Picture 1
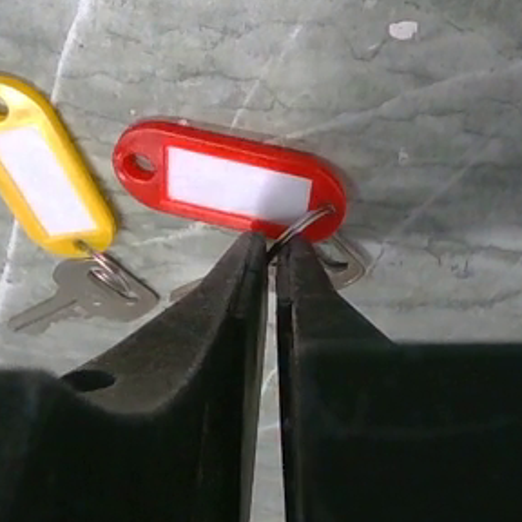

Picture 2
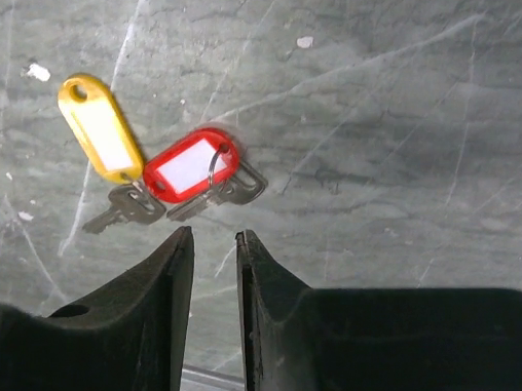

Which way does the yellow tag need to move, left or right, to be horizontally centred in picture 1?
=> right
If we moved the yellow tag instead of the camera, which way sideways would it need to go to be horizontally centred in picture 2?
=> right
